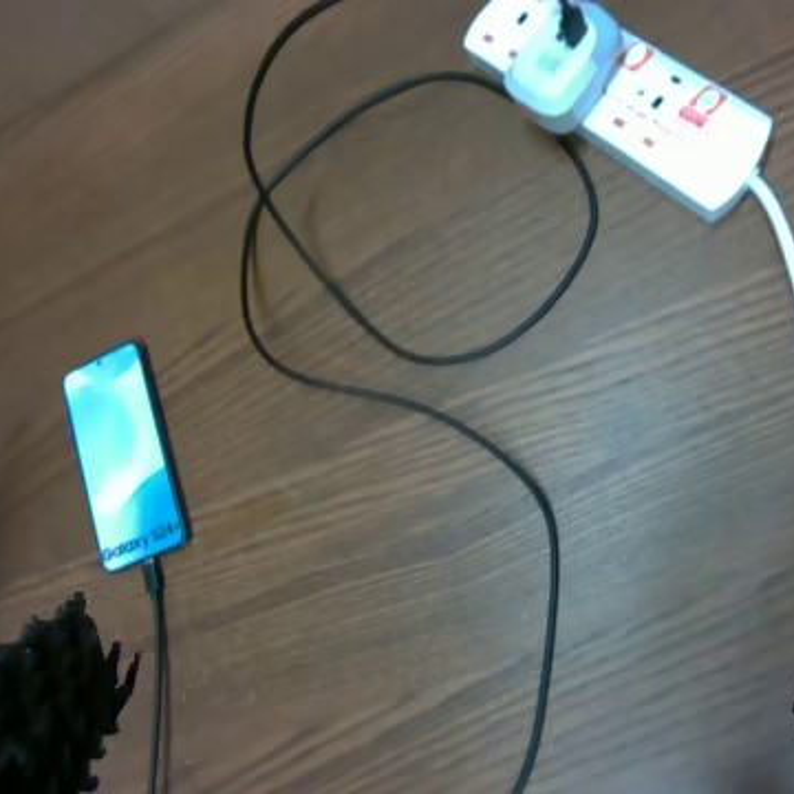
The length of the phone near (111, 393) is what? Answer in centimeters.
15.5 cm
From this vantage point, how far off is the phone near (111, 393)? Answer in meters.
0.531 m
